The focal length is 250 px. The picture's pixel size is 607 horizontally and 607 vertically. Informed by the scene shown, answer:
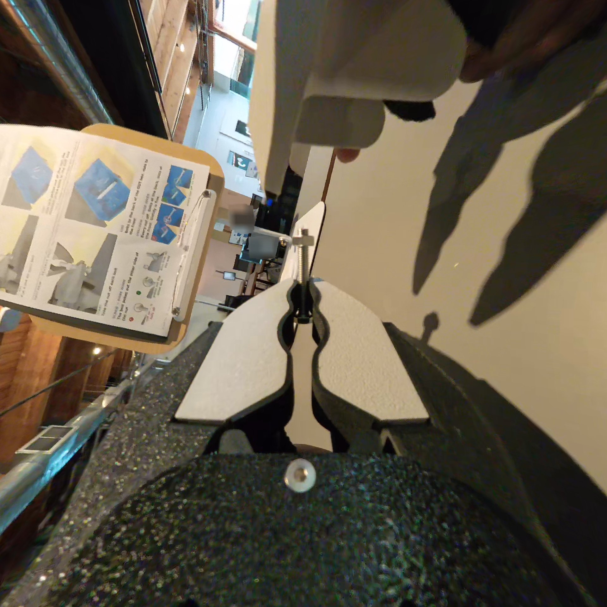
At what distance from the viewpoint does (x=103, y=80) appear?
2.75m

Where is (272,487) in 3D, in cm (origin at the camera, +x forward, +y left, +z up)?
(4.8, 0.6, -3.5)

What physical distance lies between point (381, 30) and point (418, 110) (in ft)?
0.25

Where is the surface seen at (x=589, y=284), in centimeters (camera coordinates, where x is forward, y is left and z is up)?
(8.5, -9.5, 0.6)

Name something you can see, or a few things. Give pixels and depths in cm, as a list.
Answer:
- hex nut (304,239): 11.4 cm
- instruction sheet (98,229): 39.4 cm

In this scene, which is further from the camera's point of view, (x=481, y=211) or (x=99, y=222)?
(x=99, y=222)

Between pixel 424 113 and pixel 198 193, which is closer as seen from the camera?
pixel 424 113

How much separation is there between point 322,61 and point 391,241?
0.453 feet

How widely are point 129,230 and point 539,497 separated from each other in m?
0.50

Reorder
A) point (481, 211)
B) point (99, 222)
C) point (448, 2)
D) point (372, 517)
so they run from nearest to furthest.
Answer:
1. point (372, 517)
2. point (448, 2)
3. point (481, 211)
4. point (99, 222)

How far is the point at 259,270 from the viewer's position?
3.95 metres

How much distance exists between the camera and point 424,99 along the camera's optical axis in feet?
0.26

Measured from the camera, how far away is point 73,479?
489.3 cm

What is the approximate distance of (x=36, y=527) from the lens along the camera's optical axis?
13.679ft

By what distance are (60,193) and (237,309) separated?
48.9 cm

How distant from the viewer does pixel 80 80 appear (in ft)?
6.69

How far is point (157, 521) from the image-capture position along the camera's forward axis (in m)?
0.04

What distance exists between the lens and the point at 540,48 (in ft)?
0.35
